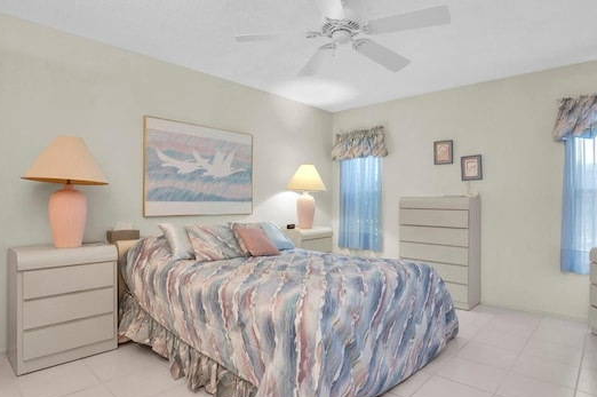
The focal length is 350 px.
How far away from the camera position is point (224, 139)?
3926 mm

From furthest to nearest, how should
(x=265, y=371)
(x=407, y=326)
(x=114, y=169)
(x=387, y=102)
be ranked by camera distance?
(x=387, y=102) → (x=114, y=169) → (x=407, y=326) → (x=265, y=371)

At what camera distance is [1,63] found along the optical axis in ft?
8.73

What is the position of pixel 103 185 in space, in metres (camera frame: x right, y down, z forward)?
(-1.67, -0.11, 3.11)

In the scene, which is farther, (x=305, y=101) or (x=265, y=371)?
(x=305, y=101)

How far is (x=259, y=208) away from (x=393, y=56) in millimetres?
2445

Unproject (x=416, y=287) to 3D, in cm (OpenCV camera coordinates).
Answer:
(82, 62, 237)

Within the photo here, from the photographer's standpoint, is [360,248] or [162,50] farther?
[360,248]

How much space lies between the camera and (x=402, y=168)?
455 cm

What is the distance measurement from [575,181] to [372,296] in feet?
8.72

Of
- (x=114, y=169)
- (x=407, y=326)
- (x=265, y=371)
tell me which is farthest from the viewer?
(x=114, y=169)

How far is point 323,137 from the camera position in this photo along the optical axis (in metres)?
5.16

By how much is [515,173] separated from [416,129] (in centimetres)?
127

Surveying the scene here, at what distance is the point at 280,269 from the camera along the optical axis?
8.14ft

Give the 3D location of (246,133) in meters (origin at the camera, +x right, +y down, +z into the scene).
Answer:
(-0.60, -0.76, 4.17)

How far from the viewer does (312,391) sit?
4.90 ft

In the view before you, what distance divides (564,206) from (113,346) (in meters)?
4.15

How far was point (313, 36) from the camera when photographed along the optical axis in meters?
2.48

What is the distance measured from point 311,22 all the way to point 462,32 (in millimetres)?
1198

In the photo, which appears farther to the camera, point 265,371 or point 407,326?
point 407,326

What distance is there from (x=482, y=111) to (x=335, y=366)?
346 centimetres

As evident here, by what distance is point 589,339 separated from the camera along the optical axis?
280 centimetres

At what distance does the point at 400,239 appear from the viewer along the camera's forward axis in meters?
4.17
